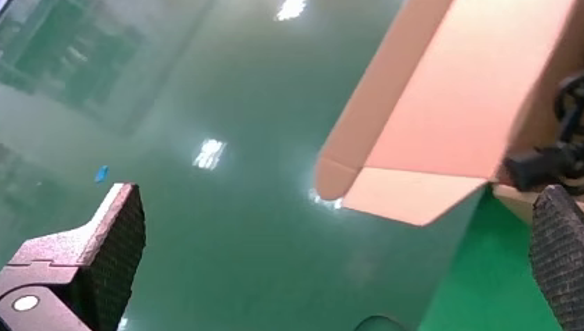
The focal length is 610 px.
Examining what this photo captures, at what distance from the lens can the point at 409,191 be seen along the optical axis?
0.481m

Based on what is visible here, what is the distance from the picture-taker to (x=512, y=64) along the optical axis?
1.529ft

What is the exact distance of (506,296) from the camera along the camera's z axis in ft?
1.301

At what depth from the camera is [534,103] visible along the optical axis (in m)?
0.416

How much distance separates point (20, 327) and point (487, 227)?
37.8cm

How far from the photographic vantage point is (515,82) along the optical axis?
0.454m

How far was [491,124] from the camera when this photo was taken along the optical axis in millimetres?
453

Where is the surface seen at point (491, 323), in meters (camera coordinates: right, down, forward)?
(0.132, 0.104, 0.396)

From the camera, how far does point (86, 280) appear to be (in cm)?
12.1

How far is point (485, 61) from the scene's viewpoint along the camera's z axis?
19.38 inches

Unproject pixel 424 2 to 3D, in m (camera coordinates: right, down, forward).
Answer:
(0.132, -0.162, 0.601)

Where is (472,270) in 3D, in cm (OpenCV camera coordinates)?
(12.7, 7.4, 42.2)

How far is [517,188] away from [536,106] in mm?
63

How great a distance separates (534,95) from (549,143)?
37 millimetres

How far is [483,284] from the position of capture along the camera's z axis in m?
0.412
